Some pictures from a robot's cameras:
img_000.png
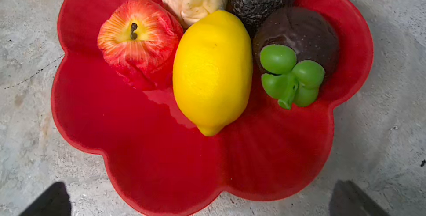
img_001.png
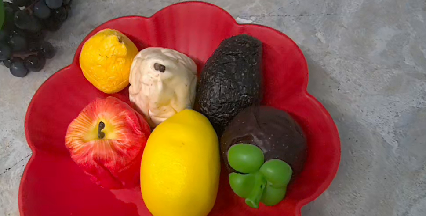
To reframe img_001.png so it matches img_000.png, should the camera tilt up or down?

down

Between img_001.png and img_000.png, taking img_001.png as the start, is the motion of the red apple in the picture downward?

no

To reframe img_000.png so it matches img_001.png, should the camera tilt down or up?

up

